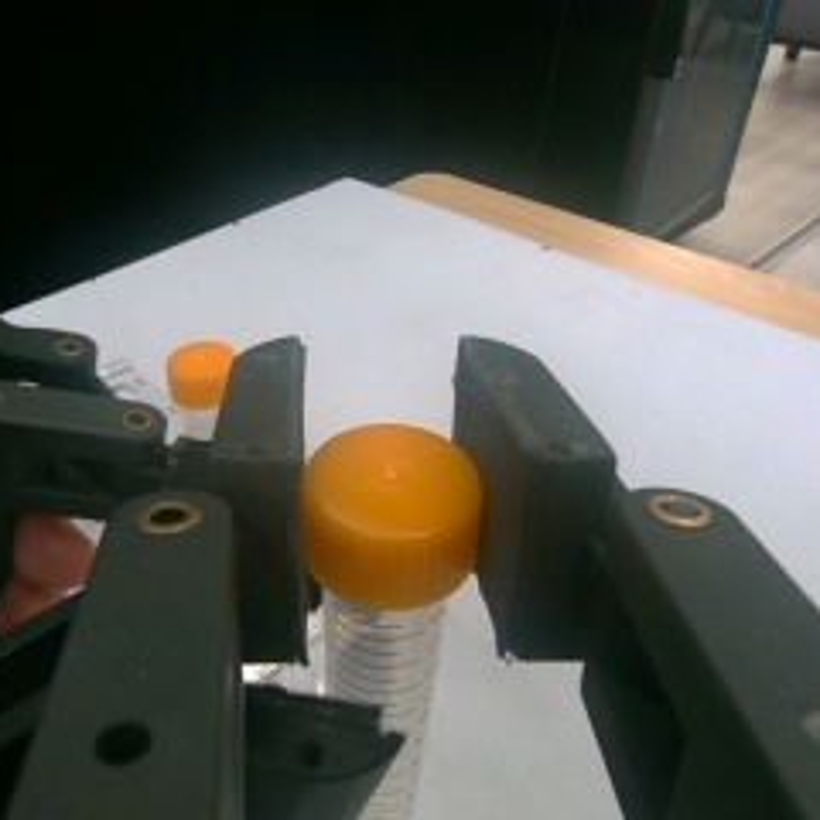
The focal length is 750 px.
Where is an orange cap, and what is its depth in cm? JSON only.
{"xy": [391, 480], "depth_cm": 9.1}
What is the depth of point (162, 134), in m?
1.091
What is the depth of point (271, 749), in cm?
8.1
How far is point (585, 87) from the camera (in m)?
1.378
